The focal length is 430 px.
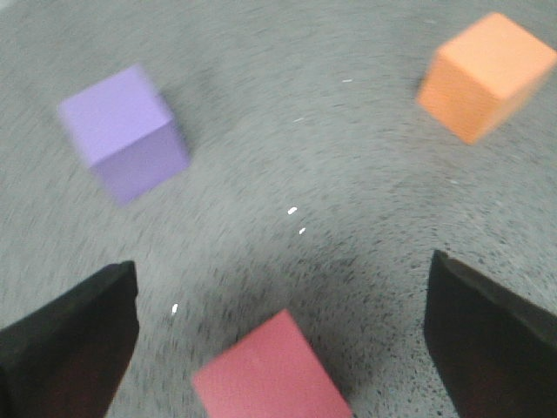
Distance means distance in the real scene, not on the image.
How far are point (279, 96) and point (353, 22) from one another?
0.113m

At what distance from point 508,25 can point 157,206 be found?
30.1 cm

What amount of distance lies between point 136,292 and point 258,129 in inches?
10.94

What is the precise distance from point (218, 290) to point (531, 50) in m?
0.283

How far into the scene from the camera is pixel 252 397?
217 mm

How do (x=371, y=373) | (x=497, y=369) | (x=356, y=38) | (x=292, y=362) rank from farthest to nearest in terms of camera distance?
1. (x=356, y=38)
2. (x=371, y=373)
3. (x=292, y=362)
4. (x=497, y=369)

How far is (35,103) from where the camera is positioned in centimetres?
39.1

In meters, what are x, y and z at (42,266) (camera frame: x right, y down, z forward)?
(-0.176, 0.057, 0.319)

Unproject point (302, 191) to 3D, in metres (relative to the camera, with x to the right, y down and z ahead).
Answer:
(0.018, 0.001, 0.336)

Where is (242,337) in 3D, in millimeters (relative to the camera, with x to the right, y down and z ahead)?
(-25, 99, 287)

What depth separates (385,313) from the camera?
0.291 m

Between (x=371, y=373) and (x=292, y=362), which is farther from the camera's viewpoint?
(x=371, y=373)

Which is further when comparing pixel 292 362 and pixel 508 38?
pixel 508 38

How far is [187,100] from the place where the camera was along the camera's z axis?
1.259ft

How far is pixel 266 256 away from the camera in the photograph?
313 millimetres

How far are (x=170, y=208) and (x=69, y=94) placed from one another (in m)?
0.159

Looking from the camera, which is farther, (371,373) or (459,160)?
(459,160)

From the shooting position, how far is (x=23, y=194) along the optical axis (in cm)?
34.7

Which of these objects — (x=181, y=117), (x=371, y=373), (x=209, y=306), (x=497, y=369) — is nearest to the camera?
(x=497, y=369)

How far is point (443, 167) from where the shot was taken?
33.9 cm

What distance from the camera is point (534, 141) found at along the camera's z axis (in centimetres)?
34.6

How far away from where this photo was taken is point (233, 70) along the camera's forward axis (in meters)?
0.397

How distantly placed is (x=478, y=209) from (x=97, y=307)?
0.992 ft
